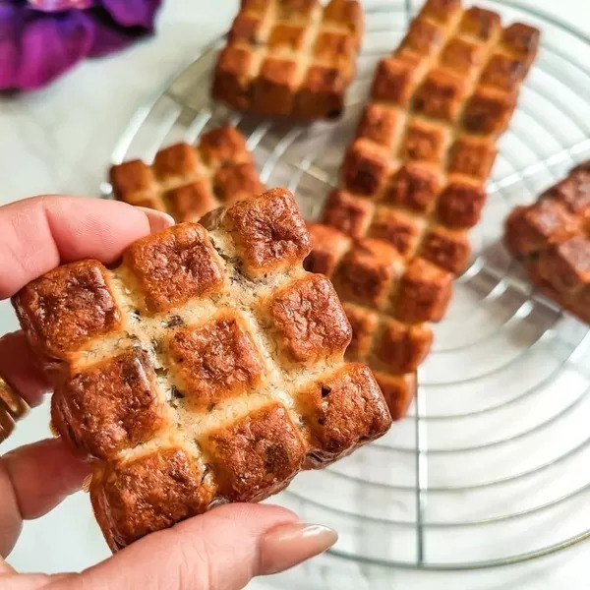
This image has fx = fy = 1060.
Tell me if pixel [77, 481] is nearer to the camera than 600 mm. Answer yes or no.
Yes.
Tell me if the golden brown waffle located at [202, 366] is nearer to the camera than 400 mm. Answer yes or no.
Yes.
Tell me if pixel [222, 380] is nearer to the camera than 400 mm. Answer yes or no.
Yes.
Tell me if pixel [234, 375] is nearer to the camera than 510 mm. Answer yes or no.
Yes.
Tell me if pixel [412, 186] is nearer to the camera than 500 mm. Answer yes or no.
Yes.
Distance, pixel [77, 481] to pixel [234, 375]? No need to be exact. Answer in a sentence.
The vector from pixel [77, 481] to pixel [234, 375] has a length of 0.08 m.
